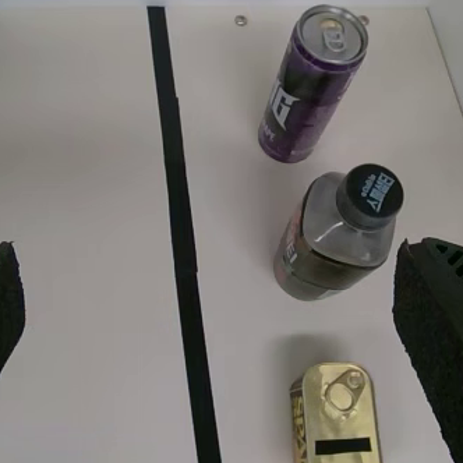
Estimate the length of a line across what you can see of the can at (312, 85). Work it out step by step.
Real span ~ 5.3 cm
Edges: (279, 69), (339, 98)
Apparent span = sqrt((339 - 279)**2 + (98 - 69)**2) = 67 px
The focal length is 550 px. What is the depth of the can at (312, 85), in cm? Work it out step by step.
Depth = focal length * real span / apparent span = 550 * 5.3 / 67 = 43.5 cm
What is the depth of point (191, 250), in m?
0.482
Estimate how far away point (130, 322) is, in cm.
45.0
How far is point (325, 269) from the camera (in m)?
0.391
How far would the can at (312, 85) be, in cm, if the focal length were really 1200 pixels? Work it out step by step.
Depth = focal length * real span / apparent span = 1200 * 5.3 / 67 = 94.9 cm
